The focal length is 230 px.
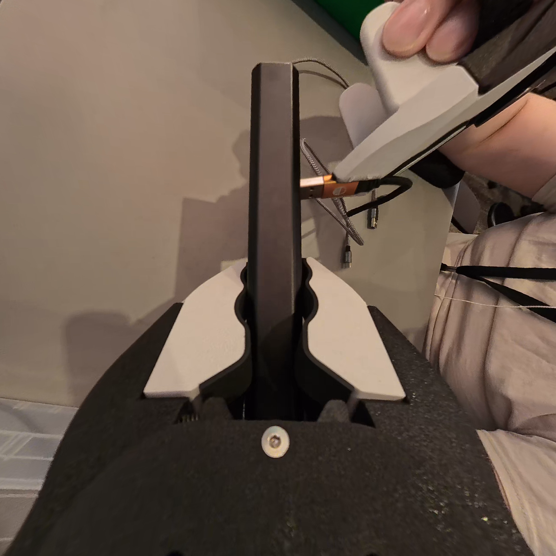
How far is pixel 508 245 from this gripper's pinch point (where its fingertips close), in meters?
0.408

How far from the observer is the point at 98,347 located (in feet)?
0.720

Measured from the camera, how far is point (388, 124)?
0.094 m

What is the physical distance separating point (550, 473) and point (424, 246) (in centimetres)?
28.5

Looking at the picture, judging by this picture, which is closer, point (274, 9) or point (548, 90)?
point (274, 9)

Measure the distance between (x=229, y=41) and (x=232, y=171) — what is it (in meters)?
0.147

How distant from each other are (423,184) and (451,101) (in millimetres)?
340

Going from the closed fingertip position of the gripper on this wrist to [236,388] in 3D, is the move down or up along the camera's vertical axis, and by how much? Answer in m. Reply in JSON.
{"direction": "down", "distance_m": 0.043}

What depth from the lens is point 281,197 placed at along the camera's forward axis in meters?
0.105

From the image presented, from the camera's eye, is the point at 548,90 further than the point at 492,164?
Yes

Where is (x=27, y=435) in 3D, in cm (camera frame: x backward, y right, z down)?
(-16.2, -17.4, 10.9)

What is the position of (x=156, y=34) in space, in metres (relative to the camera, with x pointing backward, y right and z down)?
(-0.238, -0.124, -0.249)

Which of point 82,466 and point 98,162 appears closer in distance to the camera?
point 82,466

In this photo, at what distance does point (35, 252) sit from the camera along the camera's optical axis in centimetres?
20.4

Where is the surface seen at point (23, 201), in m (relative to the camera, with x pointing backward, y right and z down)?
(-0.201, -0.220, -0.066)

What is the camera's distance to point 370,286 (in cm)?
33.3

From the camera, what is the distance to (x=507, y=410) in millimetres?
287

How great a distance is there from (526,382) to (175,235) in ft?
1.442

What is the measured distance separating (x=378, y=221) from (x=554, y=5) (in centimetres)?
27.1

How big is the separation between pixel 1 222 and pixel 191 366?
0.833ft

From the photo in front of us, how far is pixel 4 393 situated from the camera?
0.196m

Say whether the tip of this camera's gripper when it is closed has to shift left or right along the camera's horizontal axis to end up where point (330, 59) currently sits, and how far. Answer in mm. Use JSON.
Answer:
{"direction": "right", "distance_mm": 71}

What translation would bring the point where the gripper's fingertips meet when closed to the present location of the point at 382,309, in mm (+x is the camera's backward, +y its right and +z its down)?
(-197, 154, 55)

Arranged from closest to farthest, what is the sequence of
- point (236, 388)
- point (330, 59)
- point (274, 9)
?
point (236, 388)
point (274, 9)
point (330, 59)

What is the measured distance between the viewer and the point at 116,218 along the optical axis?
226 millimetres

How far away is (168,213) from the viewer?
24.2 cm

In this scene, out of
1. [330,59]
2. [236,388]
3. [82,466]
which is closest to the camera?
[82,466]
